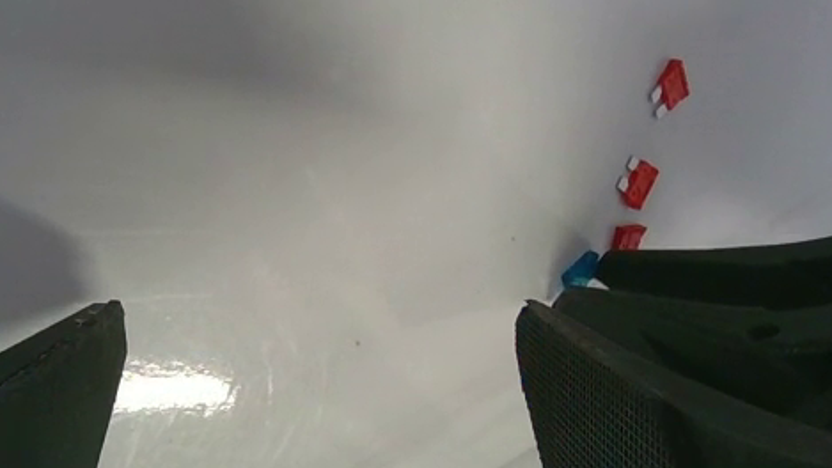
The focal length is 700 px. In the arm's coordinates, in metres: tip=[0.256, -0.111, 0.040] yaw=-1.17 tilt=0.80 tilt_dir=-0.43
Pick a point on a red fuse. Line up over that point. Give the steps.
Red fuse: pixel (635, 187)
Spot straight below the gripper: (213, 260)
Error right in the picture ~ 0.194 m
Error up in the picture ~ -0.018 m (as if seen from straight overhead; perspective puts the point's pixel above the landing spot)
Picture right, in the arm's axes = (cos(yaw), sin(yaw)) = (cos(-1.17), sin(-1.17)) = (0.390, -0.921)
Picture up, in the arm's axes = (-sin(yaw), cos(yaw)) = (0.921, 0.390)
Move = error right * picture right + error up * picture up = 0.194 * (0.390, -0.921) + (-0.018) * (0.921, 0.390) = (0.059, -0.186) m
Goal = tip + move = (0.256, -0.111) + (0.059, -0.186) = (0.315, -0.297) m
Length of the move = sqrt(0.059**2 + (-0.186)**2) = 0.195 m
Lined up already (within 0.02 m)? 0.195 >= 0.02, so no
